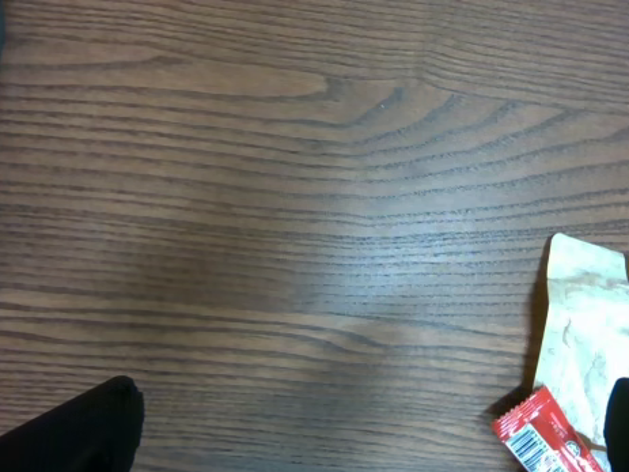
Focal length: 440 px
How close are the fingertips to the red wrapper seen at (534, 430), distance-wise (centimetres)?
roughly 15.2 cm
